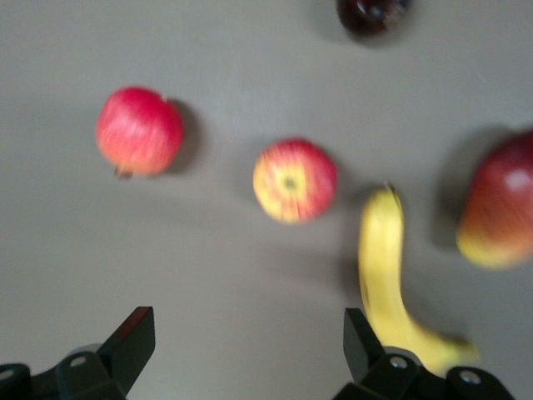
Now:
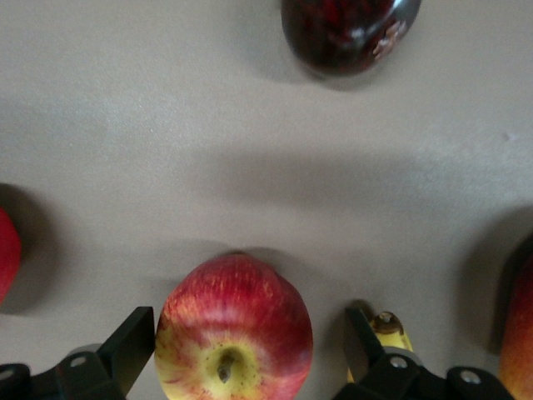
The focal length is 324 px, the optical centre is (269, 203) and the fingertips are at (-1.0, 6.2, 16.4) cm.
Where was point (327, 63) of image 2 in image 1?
[359, 29]
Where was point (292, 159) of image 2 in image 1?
[338, 89]
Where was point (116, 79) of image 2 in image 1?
[240, 40]
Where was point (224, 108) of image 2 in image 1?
[300, 58]
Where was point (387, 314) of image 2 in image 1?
[389, 184]
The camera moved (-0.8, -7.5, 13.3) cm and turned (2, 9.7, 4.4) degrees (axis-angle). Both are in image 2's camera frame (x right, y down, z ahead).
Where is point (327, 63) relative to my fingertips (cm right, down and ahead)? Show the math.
Same point in image 1: (359, 29)
Lens distortion: small
Without the rotation = (359, 29) rotated by (-2, -9.7, -4.4) degrees = (289, 44)
Disparity in x = 289 − 327 = -38 px
Pixels from centre = 289 − 269 = 20 px
Depth = (focal length × move right − pixels from centre × move ahead) ÷ disparity = (324 × (-0.8) − 20 × 13.3) ÷ (-38) = (-259.2 − 266) ÷ (-38) = -525.2 ÷ (-38) = 13.8 cm
Right of the camera = (x − centre x) × depth ÷ focal length = (327 − 269) × 13.8 ÷ 324 = 2.5 cm
Down from the camera = (y − centre y) × depth ÷ focal length = (63 − 203) × 13.8 ÷ 324 = -6.0 cm
Offset = (right, down, depth) − fingertips = (2.5, -6.0, 13.8) − (-1.0, 6.2, 16.4) = (3.5, -12.2, -2.6) cm
Would the fingertips close on that exact spot? no
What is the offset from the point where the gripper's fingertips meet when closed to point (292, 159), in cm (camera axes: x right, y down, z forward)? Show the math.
Same point in image 1: (338, 89)
Lens distortion: small
Without the rotation = (338, 89) rotated by (-2, -9.7, -4.4) degrees = (274, 101)
Disparity in y = 101 − 159 = -58 px
Pixels from centre = 101 − 203 = -102 px
Depth = (focal length × move down − pixels from centre × move ahead) ÷ disparity = (324 × (-7.5) − (-102) × 13.3) ÷ (-58) = (-2430 − (-1356.6)) ÷ (-58) = -1073.4 ÷ (-58) = 18.5 cm
Right of the camera = (x − centre x) × depth ÷ focal length = (292 − 269) × 18.5 ÷ 324 = 1.3 cm
Down from the camera = (y − centre y) × depth ÷ focal length = (159 − 203) × 18.5 ÷ 324 = -2.5 cm
Offset = (right, down, depth) − fingertips = (1.3, -2.5, 18.5) − (-1.0, 6.2, 16.4) = (2.3, -8.7, 2.1) cm
Would the fingertips close on that exact spot? no
